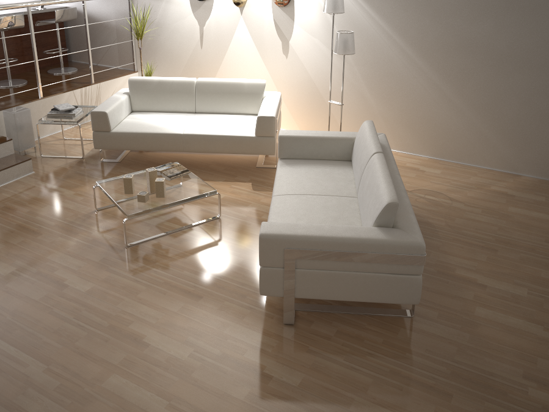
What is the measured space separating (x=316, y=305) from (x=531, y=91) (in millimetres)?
2976

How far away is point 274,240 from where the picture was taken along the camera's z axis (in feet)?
9.76

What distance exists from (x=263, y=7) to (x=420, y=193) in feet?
8.79

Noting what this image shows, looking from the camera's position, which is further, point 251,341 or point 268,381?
point 251,341

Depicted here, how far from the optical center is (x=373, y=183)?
10.9 feet

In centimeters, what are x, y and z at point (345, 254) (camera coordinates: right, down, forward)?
(38, 26, 297)

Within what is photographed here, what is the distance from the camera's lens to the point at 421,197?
4.69m

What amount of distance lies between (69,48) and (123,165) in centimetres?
327

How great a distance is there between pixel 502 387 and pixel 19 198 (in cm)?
388

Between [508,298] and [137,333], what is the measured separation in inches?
88.4

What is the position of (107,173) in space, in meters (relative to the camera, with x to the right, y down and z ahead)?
(-1.60, -0.30, 5.08)

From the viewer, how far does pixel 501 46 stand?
186 inches

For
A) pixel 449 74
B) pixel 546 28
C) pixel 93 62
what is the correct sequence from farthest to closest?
pixel 93 62, pixel 449 74, pixel 546 28

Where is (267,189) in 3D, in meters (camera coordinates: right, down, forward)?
(-0.06, -0.15, 4.80)

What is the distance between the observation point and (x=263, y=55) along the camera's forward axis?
19.5 feet

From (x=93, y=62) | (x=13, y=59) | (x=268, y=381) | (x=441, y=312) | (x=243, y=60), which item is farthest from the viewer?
(x=93, y=62)

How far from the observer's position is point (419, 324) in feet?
10.6

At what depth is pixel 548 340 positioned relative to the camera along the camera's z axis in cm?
314

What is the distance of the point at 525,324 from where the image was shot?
325 cm

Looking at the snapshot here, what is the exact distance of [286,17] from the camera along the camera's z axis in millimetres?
5626

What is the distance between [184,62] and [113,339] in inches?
169

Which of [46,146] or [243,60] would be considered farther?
[243,60]

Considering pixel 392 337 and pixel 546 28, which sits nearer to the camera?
pixel 392 337
